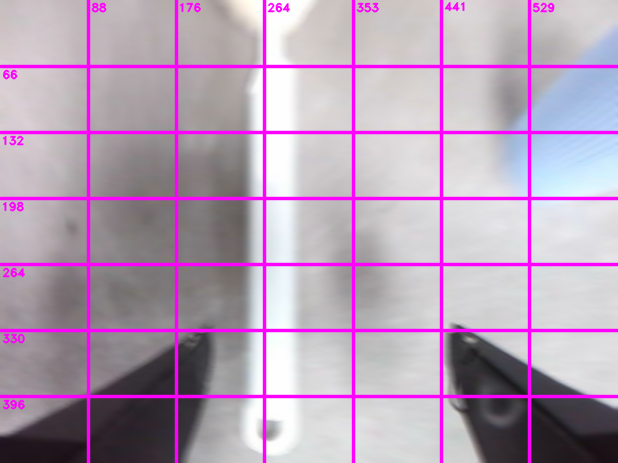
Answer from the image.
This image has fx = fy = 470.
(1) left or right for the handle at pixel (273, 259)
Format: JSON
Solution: {"value": "left"}
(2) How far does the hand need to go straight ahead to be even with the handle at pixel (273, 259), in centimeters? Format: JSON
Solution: {"value_cm": 8.1}
